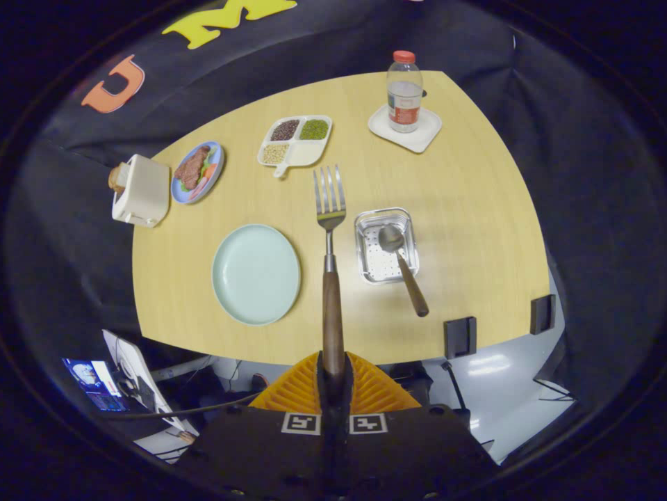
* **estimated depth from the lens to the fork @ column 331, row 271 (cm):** 14.5
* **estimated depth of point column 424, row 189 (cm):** 36.4
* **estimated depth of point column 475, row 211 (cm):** 33.3
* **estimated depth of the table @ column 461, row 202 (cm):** 34.2
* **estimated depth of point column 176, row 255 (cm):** 49.8
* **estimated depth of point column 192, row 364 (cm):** 104.7
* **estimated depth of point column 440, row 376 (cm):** 90.9
